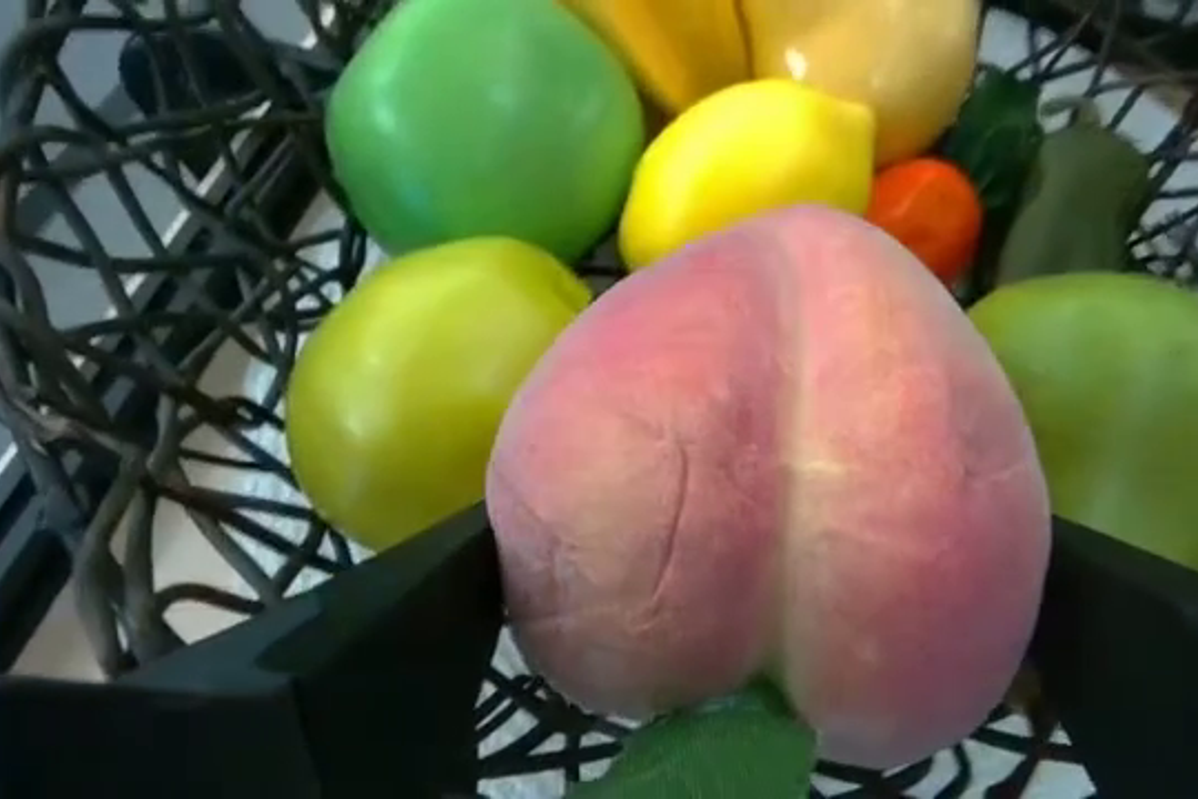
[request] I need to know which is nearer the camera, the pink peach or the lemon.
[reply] the pink peach
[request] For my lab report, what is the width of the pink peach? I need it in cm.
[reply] 6.8cm
